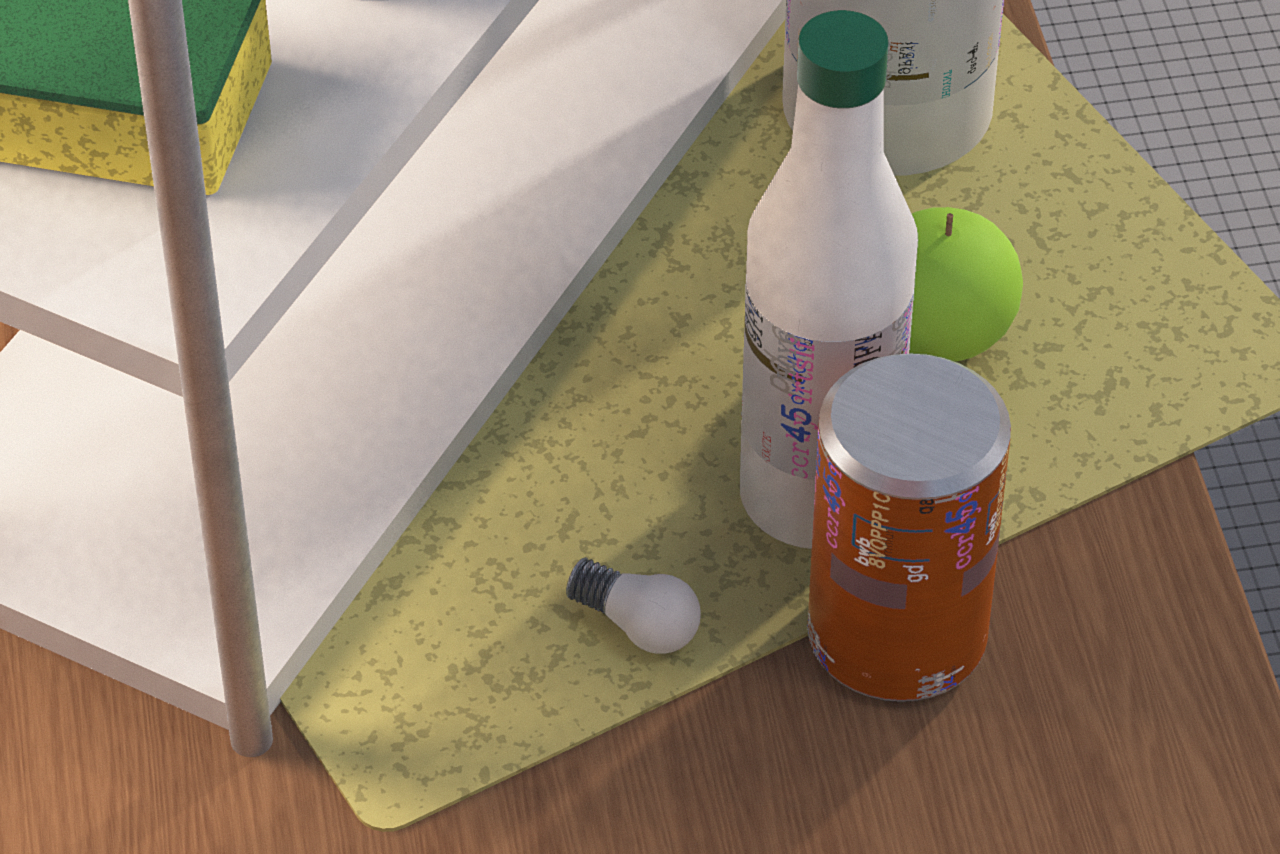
1. The bottle @ <821, 268> is how far from the camera in meters?
Relative to the camera, the bottle @ <821, 268> sits at a depth of 1.29 m.
2. what depth is the can @ <906, 525> at
I need it in meters.
The range from the camera to the can @ <906, 525> is 1.27 m.
3. Find the depth of the bulb @ <639, 604>. I need it in meters.
From the viewpoint of this photo, the bulb @ <639, 604> is 1.35 m away.
4. Estimate how far the bottle @ <821, 268> lies from point <315, 458> in the physical scene. I need it in meters.
Straight-line distance, point <315, 458> to the bottle @ <821, 268>: 0.23 m.
5. I'd like to know the distance between point <440, 11> and the bulb @ <639, 604>. I need it in meters.
The real-world distance between point <440, 11> and the bulb @ <639, 604> is approximately 0.22 m.
